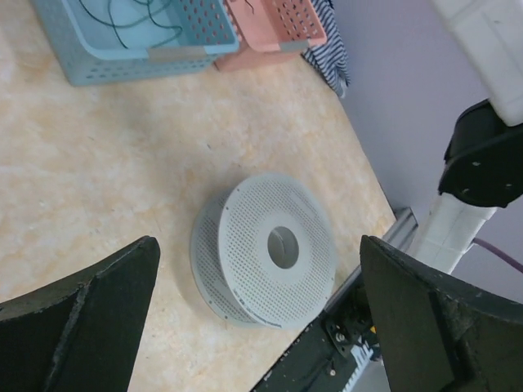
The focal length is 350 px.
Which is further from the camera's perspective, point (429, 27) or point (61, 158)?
point (429, 27)

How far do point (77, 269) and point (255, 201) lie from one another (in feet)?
0.68

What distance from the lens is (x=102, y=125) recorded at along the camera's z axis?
40.7cm

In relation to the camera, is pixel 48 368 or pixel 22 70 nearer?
pixel 48 368

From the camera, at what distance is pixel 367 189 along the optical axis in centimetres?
73.4

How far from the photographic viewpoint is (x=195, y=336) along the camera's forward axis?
0.41 m

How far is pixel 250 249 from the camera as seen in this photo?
41.5 cm

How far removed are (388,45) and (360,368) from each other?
0.62 metres

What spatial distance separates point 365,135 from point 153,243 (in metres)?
0.76

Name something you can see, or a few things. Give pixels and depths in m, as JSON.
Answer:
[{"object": "spool", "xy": [241, 253], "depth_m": 0.405}]

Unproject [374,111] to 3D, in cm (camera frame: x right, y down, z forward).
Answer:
(25.3, -19.1, 79.7)

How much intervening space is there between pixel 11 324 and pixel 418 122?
0.80 m

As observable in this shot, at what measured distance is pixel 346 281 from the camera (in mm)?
614

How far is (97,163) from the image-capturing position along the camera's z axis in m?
0.39

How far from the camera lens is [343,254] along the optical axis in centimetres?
63.1

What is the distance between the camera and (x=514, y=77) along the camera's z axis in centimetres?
26.6

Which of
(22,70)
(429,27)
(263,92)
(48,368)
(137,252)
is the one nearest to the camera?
(48,368)

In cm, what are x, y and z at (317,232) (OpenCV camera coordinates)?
(7.9, 5.2, 49.8)
